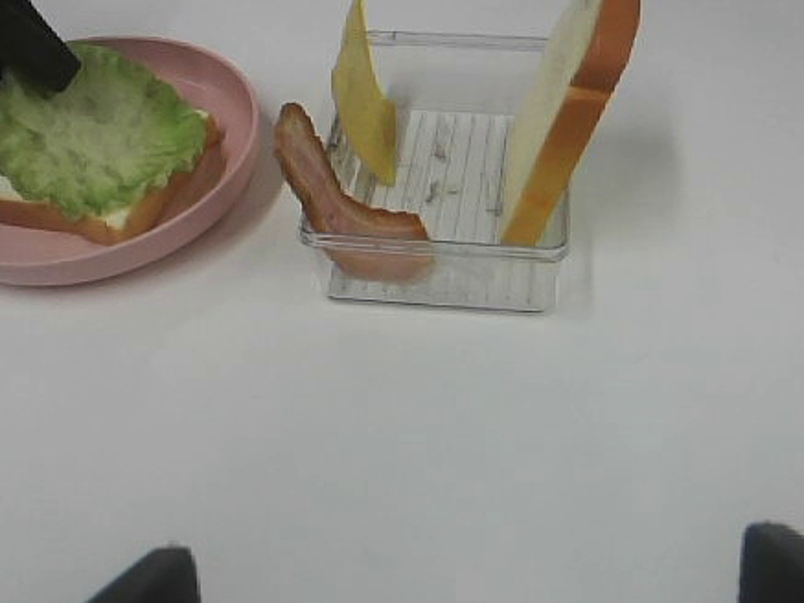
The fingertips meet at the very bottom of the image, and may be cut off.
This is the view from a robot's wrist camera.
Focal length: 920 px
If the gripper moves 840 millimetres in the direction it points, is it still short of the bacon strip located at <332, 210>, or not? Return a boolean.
False
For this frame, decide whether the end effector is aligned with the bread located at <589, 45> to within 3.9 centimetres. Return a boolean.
False
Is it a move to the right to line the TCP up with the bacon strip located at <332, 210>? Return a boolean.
False
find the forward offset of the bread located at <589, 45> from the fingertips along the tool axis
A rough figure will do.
Still 34 centimetres.
